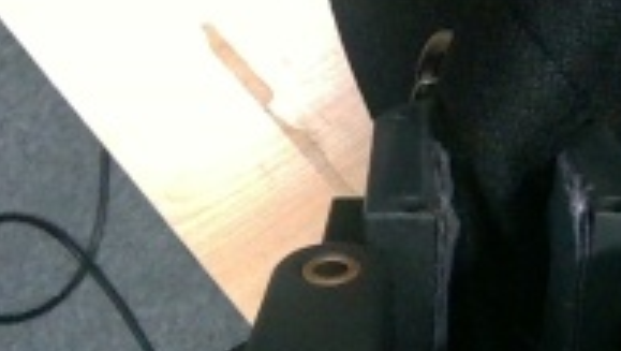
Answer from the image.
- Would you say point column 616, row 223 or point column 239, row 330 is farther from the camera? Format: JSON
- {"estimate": "point column 239, row 330"}
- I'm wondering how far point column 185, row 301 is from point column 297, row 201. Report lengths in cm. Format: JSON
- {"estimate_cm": 70}
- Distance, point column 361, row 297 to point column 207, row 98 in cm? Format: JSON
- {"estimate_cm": 31}
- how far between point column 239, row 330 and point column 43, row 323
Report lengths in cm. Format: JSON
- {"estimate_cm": 28}
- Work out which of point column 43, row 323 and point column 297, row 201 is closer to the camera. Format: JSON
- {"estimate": "point column 297, row 201"}
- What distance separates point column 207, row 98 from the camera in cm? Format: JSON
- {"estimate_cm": 37}
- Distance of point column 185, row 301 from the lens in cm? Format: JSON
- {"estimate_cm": 103}
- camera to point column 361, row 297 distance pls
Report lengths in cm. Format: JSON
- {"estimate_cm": 7}
